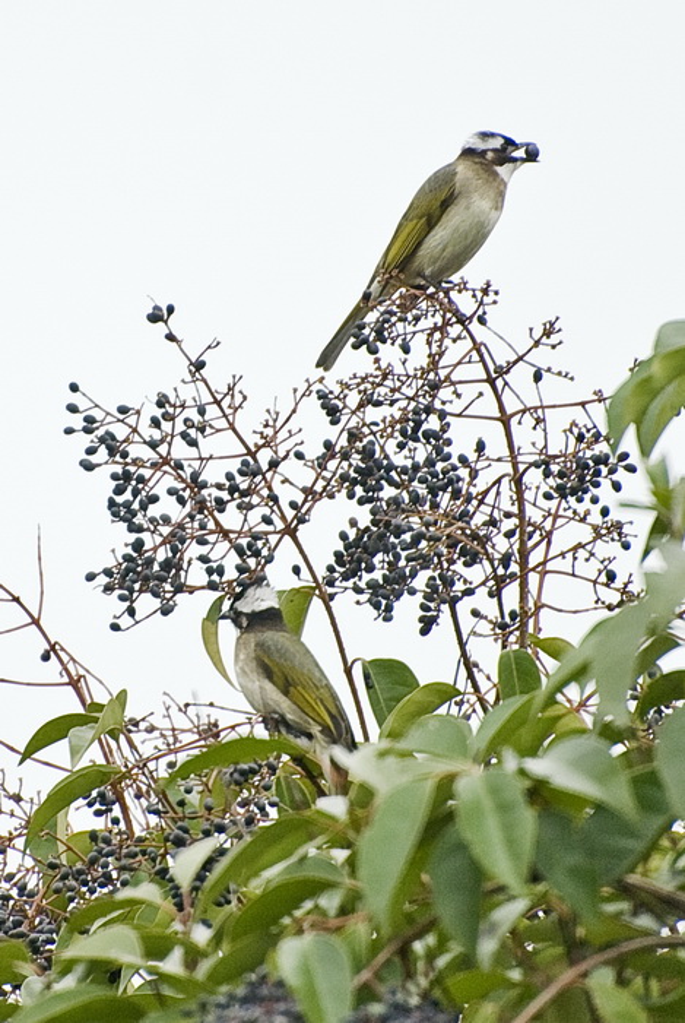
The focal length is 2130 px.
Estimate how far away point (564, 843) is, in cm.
61.9
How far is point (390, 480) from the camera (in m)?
0.835
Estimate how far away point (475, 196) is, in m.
1.273
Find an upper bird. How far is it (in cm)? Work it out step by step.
Pixel: (440, 225)
Edges: (317, 366), (513, 141)
Size in the image = √((513 - 317)² + (366 - 141)²) = 298 px
Real size ≈ 17.5 cm
Depth = focal length · real size / size in the image = 2130 · 17.5 / 298 = 125.1 cm
